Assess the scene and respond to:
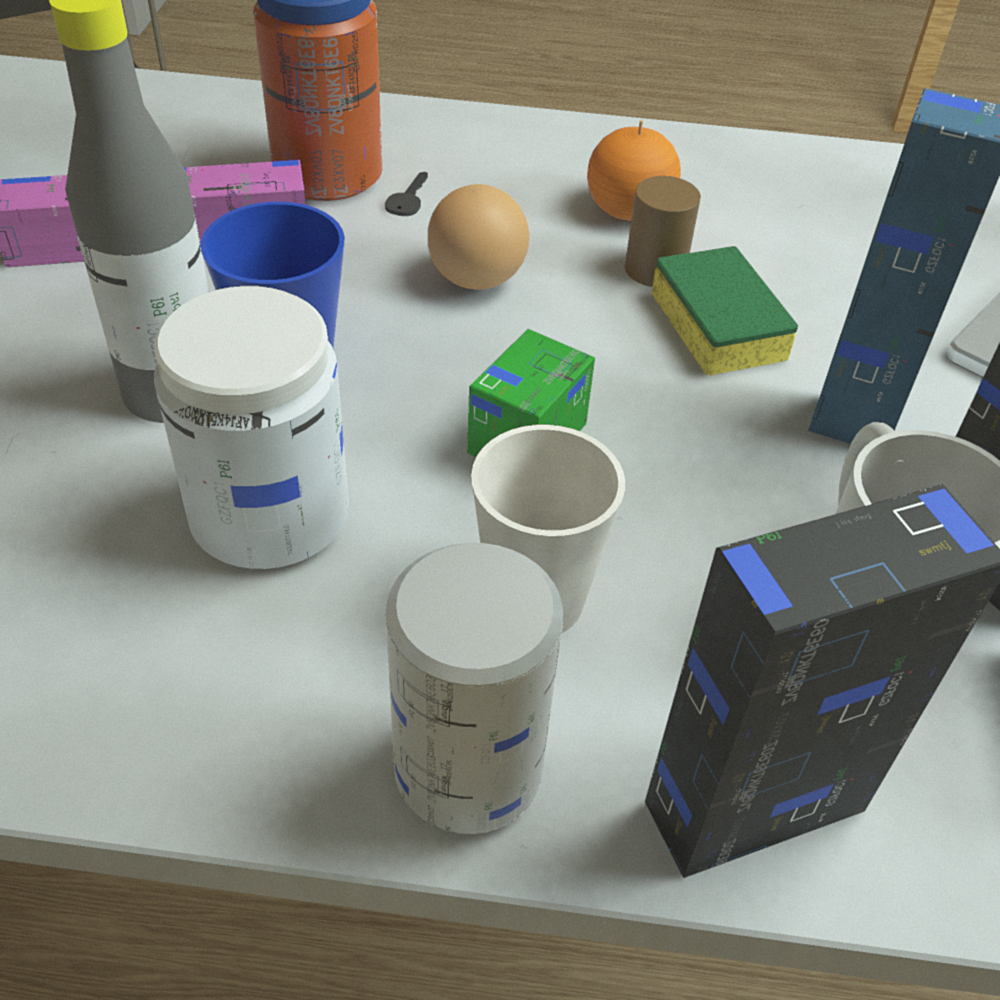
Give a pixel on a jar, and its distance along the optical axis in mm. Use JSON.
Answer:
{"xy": [254, 425], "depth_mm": 499}

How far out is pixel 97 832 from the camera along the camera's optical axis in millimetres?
476

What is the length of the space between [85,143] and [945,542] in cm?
42.2

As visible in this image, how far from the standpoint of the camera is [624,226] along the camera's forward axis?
0.804 metres

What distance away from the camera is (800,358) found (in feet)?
2.333

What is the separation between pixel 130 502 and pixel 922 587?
16.36 inches

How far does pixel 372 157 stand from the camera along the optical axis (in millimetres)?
802

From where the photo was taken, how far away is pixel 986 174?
522 millimetres

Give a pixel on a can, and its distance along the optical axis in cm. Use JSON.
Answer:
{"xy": [471, 683], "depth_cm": 39.5}

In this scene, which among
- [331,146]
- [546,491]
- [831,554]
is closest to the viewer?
[831,554]

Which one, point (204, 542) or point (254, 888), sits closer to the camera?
point (254, 888)

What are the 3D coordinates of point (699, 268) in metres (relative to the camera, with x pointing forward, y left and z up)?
(0.723, -0.129, 0.149)

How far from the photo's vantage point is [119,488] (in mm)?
611

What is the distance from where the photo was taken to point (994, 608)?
1.900ft

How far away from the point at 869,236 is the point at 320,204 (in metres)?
0.397

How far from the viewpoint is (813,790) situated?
454 millimetres

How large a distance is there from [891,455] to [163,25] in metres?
2.877

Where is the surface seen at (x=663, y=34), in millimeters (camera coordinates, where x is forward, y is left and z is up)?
(2991, -436, 1243)

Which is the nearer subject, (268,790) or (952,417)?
(268,790)
